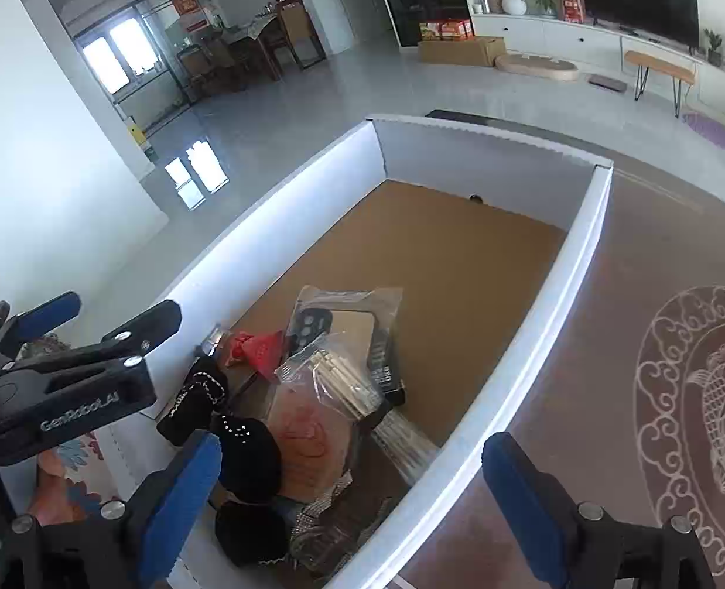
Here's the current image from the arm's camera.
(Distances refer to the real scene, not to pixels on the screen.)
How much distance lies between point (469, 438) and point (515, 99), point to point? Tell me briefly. From point (469, 438) to point (515, 99) it is 2283 mm.
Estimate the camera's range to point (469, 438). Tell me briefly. Point (469, 438) appears at a camera distance of 175 mm.
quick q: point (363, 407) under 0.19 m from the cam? no
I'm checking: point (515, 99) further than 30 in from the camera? yes
